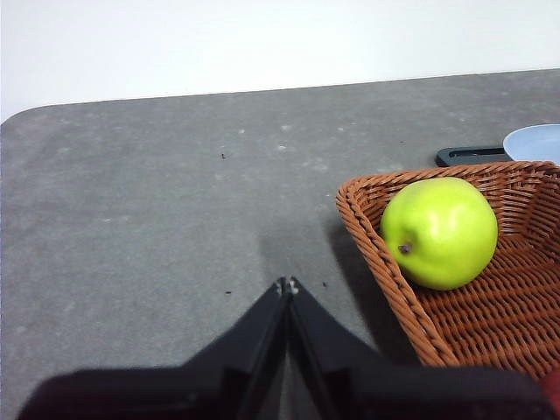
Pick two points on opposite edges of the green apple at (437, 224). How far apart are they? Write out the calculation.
True size ≈ 7.2 cm
Edges: (413, 182), (470, 280)
Apparent size = √((470 − 413)² + (280 − 182)²) = 113 px
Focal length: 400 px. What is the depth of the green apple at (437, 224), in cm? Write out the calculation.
Distance from the camera = focal length × true size / apparent size = 400 × 7.2 / 113 = 25.5 cm
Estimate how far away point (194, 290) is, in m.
0.301
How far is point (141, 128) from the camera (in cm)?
58.2
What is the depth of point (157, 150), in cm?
51.4
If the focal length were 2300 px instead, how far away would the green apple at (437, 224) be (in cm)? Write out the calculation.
Distance from the camera = focal length × true size / apparent size = 2300 × 7.2 / 113 = 146.5 cm
